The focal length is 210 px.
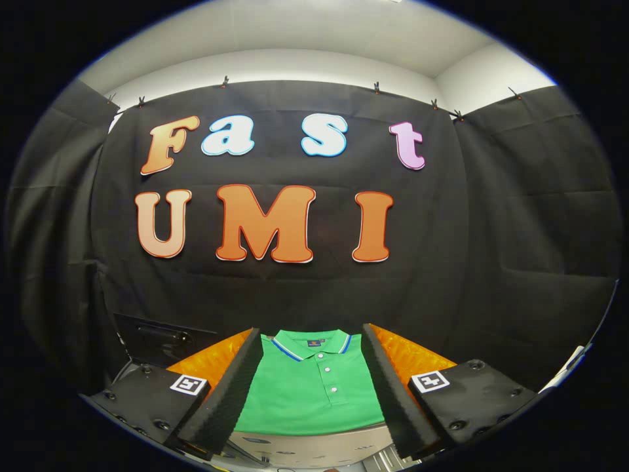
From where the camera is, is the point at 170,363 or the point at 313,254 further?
the point at 313,254

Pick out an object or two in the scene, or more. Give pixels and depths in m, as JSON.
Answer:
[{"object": "green polo shirt", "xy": [310, 389], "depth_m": 0.282}]

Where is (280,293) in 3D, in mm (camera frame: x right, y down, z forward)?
(-140, 267, 824)

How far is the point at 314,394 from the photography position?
0.887ft

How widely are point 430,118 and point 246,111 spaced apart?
1053 millimetres

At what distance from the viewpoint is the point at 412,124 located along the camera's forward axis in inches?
36.28

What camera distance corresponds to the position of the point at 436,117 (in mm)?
954

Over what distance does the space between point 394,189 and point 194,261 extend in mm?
942

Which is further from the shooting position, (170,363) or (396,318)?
(396,318)

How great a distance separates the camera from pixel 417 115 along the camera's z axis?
3.053ft

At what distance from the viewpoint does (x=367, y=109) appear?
88.2 centimetres

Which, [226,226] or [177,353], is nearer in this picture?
[177,353]

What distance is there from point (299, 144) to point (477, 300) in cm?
128.7

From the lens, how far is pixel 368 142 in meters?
0.869

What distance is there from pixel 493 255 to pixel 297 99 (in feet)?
4.465

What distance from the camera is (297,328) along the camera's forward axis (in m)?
0.837

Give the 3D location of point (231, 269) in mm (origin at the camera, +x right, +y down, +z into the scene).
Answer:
(-332, 154, 793)

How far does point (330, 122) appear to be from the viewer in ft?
2.782
